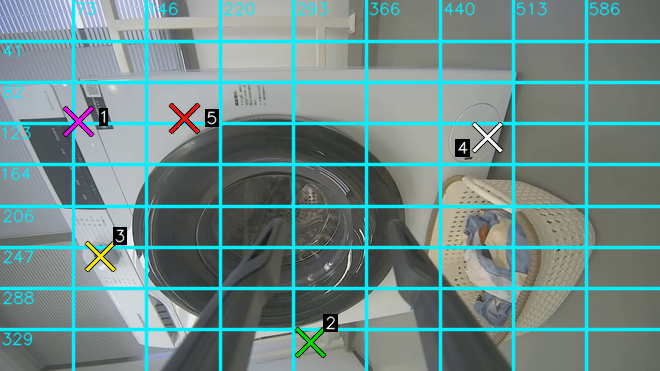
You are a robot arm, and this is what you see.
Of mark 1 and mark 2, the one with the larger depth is mark 2.
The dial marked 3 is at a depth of 42.1 centimetres.
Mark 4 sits 45.5 centimetres from the camera.
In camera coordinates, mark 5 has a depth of 35.0 centimetres.
